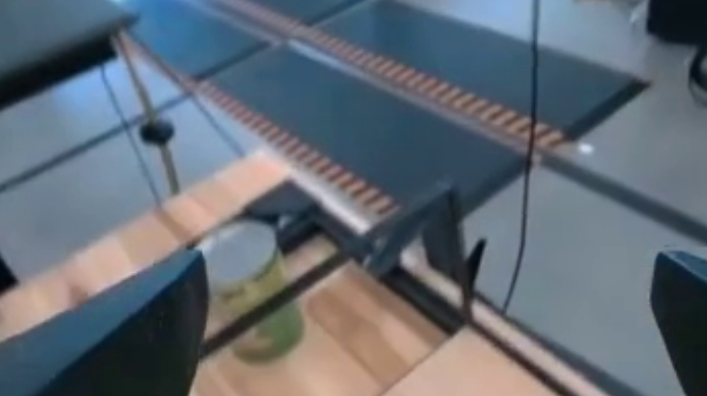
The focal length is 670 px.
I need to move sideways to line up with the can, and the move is 0.115 m left.
